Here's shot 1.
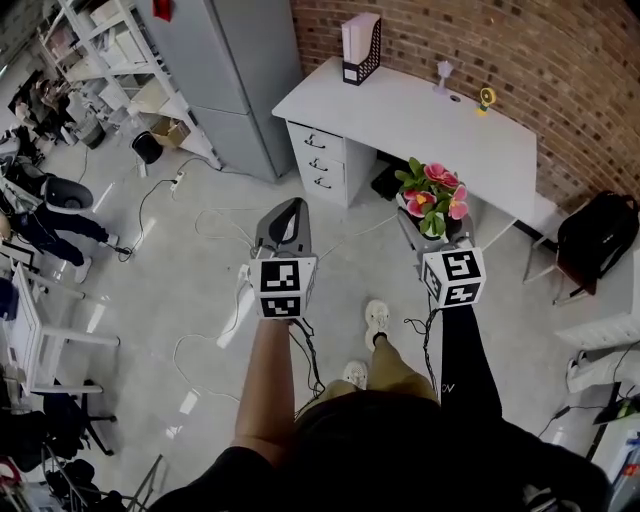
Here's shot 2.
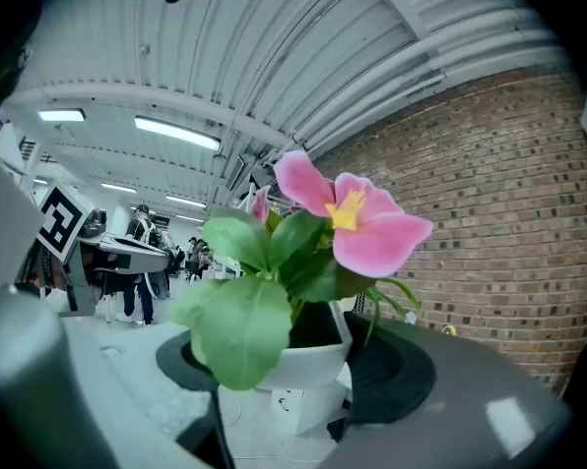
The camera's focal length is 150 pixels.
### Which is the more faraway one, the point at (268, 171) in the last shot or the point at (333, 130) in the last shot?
The point at (268, 171) in the last shot.

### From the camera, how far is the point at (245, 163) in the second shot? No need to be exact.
7 feet.

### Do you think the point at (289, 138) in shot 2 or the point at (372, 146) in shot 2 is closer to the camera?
The point at (372, 146) in shot 2.

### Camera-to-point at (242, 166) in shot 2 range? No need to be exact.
7 feet.

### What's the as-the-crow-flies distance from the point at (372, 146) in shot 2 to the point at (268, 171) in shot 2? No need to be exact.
5 feet.

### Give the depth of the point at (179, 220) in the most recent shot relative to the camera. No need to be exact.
16 feet.

